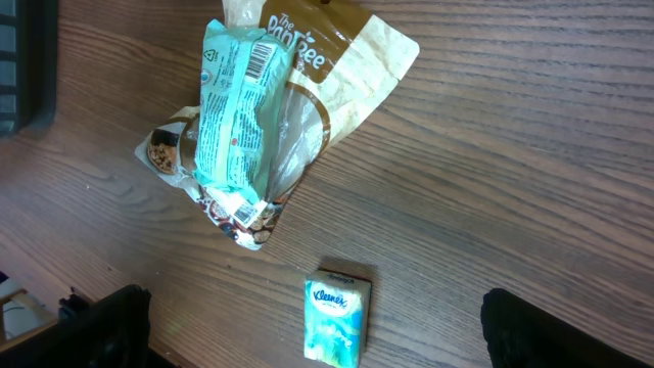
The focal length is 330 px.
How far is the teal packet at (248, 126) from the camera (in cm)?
24.2
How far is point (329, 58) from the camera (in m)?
0.238
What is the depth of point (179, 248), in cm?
37.1
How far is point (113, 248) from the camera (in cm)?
42.1
